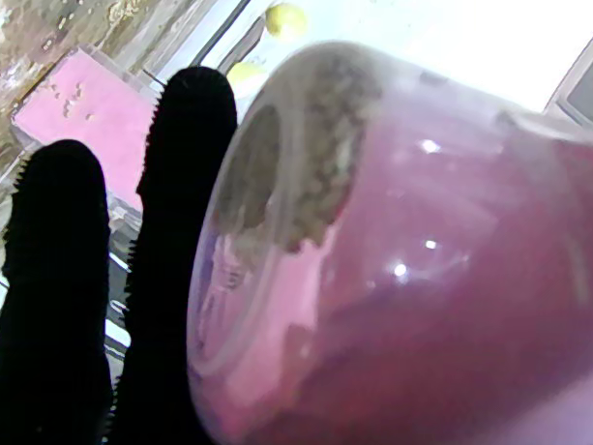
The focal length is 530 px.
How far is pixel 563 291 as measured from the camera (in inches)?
2.85

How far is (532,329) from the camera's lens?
0.238ft

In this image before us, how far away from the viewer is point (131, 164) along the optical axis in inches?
10.39

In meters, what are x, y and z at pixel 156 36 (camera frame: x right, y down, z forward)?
(-0.106, -0.141, 0.394)

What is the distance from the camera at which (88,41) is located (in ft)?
0.892

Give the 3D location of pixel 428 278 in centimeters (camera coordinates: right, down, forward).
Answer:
(1.7, 0.7, 6.9)

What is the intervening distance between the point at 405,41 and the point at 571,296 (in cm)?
50.5

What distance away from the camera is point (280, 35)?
0.524m

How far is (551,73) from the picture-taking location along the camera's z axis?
553 millimetres

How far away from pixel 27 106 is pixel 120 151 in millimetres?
47

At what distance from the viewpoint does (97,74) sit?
264 millimetres

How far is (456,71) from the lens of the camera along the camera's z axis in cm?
53.8

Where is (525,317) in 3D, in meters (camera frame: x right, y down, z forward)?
(0.031, 0.013, 0.072)

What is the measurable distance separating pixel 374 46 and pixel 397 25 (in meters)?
0.033

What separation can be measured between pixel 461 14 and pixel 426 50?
0.057 m

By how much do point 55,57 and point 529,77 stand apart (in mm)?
477

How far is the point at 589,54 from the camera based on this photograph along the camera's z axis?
0.561 metres

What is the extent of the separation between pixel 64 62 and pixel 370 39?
34.9 cm
